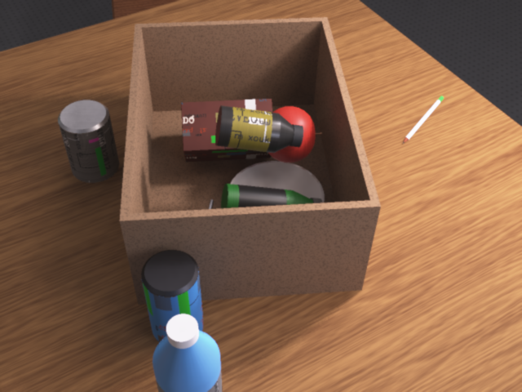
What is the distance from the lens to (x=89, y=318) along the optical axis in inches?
33.25

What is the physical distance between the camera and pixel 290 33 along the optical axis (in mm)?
1031

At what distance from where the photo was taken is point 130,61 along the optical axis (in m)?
1.22

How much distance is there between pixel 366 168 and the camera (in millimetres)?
798

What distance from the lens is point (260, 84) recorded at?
1.10m

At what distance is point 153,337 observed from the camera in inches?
32.57

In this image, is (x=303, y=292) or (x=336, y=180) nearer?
(x=303, y=292)

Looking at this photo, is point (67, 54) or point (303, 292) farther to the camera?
point (67, 54)

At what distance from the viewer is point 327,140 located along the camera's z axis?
1.02 metres

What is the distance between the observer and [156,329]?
0.80 metres

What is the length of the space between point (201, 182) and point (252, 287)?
0.737 feet

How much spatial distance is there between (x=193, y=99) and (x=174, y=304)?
467 mm

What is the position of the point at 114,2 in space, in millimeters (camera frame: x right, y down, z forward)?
(-416, -548, 1852)

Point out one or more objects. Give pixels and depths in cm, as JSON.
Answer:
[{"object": "pen", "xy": [423, 119], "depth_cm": 111.3}, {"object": "bottle", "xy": [255, 130], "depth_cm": 84.8}]

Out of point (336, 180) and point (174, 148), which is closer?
point (336, 180)

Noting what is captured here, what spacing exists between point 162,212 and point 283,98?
45.0 cm

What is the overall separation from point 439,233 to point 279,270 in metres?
0.27

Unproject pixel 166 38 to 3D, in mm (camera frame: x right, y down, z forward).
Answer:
(-147, -245, 1017)
